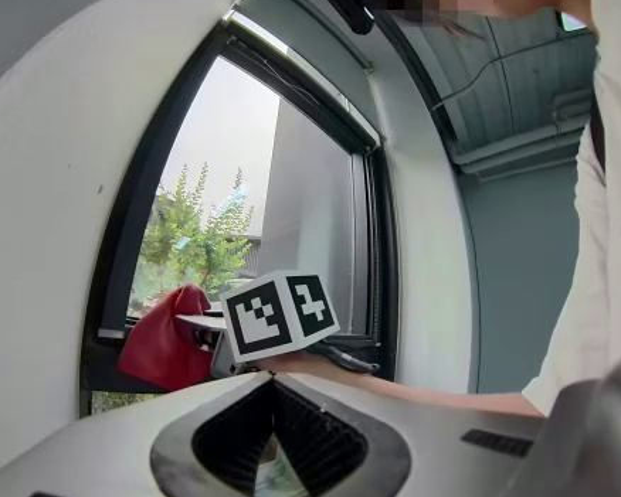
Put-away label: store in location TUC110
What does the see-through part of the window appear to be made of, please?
Glass, it seems.
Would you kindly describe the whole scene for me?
The view is of an indoor space with white walls and a dark-framed window, through which a leafy green plant and a pale sky can be seen. A person in a light-coloured top is on the right, with an arm stretching across towards the window, where there is a red cloth and a cube with black and white square patterns. Part of the gripper fills the bottom of the picture, and pipes run along the ceiling at the upper right.
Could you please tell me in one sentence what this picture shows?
It is a wide-angle view from a gripper camera of a person's arm reaching towards a dark-framed window, with a red cloth and a cube with black and white markers in front of it.
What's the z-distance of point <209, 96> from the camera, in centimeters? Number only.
45.0
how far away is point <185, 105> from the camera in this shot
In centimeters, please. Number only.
30.1
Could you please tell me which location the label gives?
TUC110
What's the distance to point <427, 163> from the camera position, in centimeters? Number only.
74.3
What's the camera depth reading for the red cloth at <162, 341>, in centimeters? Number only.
20.6
